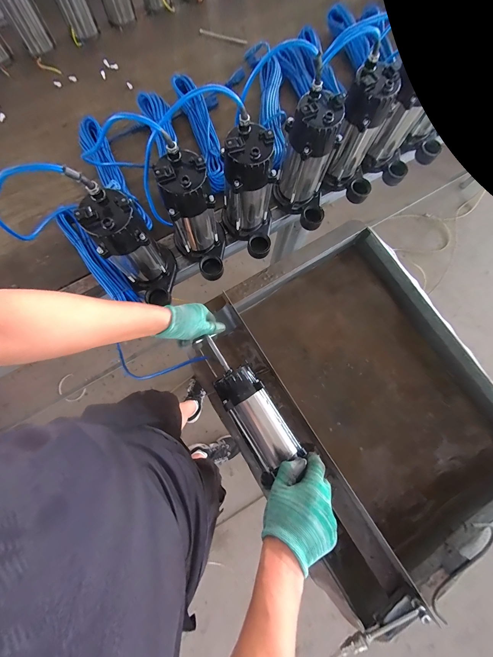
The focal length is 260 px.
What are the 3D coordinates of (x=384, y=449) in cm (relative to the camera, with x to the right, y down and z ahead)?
(35.0, 30.7, 64.6)

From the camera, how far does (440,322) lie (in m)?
0.66

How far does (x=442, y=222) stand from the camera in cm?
170.5

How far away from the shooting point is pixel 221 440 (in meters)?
1.27

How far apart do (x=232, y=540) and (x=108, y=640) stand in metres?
1.36

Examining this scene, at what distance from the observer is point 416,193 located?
1588 mm

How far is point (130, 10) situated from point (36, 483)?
4.410 ft

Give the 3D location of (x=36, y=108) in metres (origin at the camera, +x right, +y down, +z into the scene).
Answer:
(-0.625, -0.655, 0.759)

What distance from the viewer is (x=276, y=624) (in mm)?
287

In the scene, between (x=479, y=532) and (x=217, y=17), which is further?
(x=217, y=17)

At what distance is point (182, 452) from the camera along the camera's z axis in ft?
1.53

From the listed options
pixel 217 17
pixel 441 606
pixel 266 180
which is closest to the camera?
pixel 266 180

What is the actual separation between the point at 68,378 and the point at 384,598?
1522mm

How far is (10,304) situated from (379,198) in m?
1.94

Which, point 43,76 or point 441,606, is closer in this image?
point 43,76

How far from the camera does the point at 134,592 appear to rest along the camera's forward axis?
20.7 centimetres

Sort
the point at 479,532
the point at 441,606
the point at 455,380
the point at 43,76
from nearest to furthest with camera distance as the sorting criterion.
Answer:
the point at 479,532 → the point at 455,380 → the point at 43,76 → the point at 441,606

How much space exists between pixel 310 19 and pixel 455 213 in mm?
1518

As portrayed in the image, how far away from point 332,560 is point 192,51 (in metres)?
1.51

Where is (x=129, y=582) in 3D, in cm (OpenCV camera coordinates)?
(-9.6, 20.8, 20.9)

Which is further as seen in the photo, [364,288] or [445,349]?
[364,288]

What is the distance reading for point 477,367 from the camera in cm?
62.8

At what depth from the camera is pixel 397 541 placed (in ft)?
2.02
